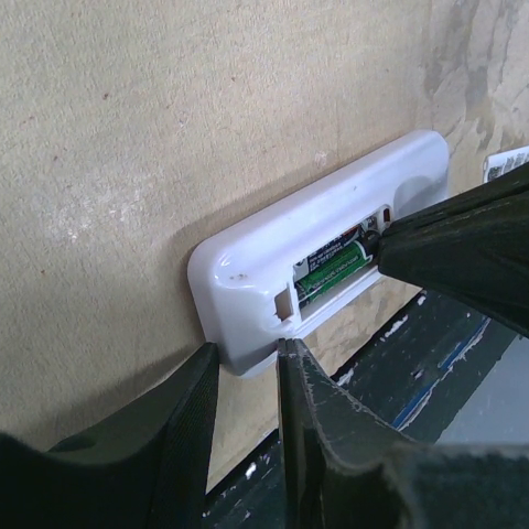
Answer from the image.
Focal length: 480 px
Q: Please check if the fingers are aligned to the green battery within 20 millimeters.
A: no
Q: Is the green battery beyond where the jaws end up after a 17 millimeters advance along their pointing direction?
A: yes
